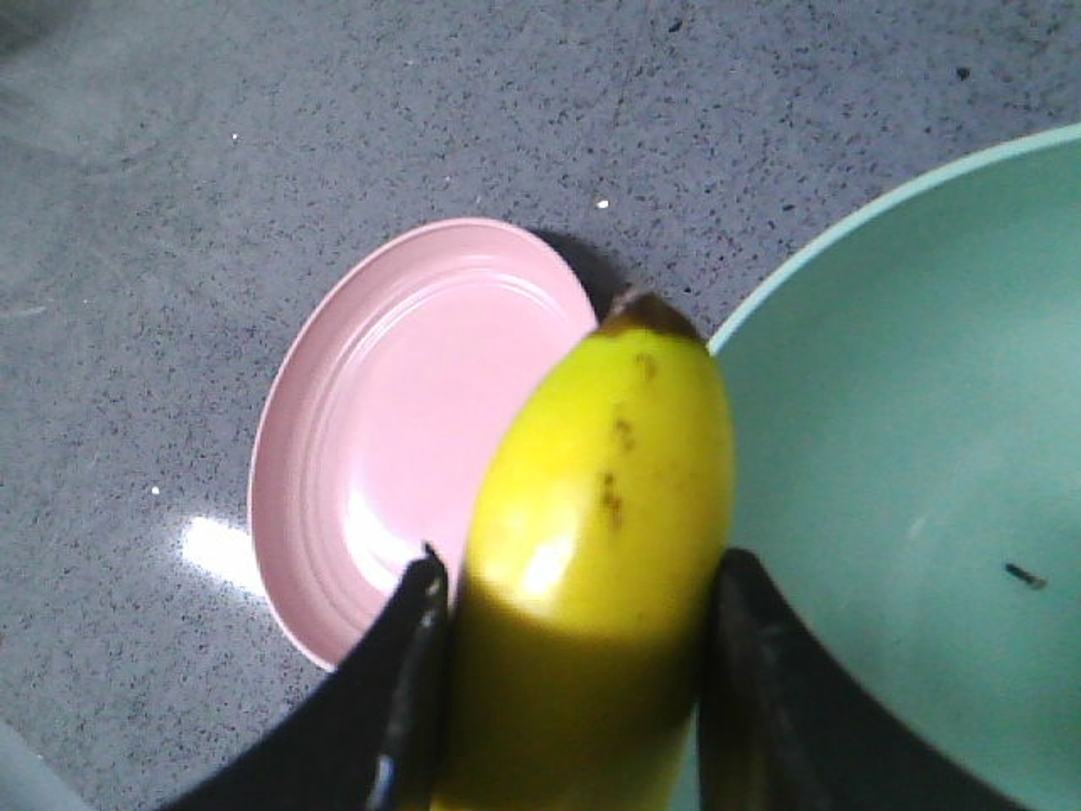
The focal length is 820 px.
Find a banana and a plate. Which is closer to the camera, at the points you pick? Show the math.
Banana: at (598, 533), depth ≈ 9.5 cm
Plate: at (402, 381), depth ≈ 39.0 cm
Compare the depths: 9.5 < 39.0
Closer to the camera: banana
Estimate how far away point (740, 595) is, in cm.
9.4
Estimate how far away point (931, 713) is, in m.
0.225
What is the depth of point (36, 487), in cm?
56.3
